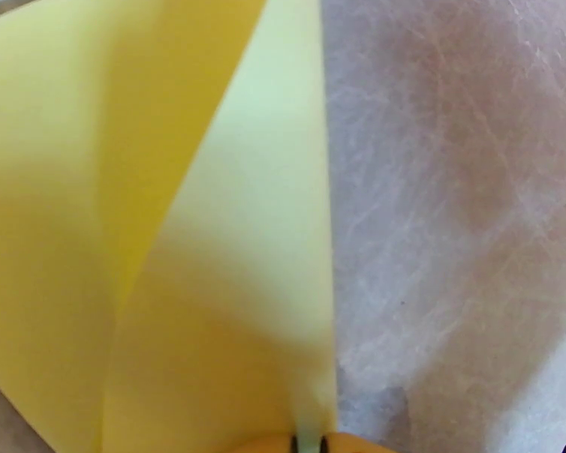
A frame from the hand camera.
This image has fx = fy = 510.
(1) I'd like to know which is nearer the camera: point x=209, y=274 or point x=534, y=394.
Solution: Point x=209, y=274
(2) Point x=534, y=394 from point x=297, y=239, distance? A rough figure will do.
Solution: 0.17 m
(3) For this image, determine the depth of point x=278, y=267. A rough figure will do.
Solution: 0.09 m
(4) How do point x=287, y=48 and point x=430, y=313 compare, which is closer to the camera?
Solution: Point x=287, y=48
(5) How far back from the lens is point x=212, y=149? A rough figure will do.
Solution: 0.08 m
